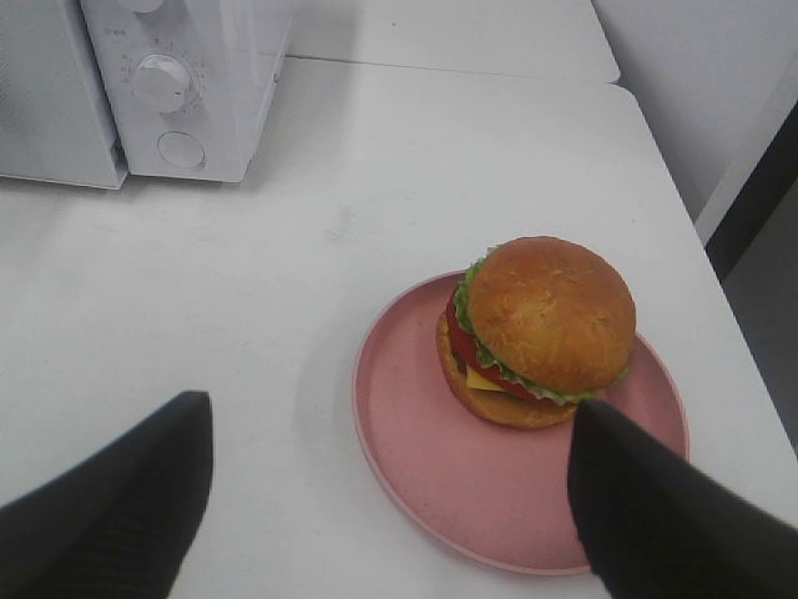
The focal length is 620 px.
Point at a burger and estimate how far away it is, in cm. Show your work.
Position in the image: (536, 325)
Edges: (460, 401), (606, 263)
Span in the image = √((606 − 460)² + (401 − 263)²) = 201 px
Real span ≈ 11.4 cm
Distance from the camera = focal length × real span ÷ span in the image = 620 × 11.4 ÷ 201 = 35.2 cm
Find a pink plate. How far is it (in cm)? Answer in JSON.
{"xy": [480, 483], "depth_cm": 34.9}
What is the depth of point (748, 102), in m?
0.540
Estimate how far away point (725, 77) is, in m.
0.571
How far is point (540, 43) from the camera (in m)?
0.724
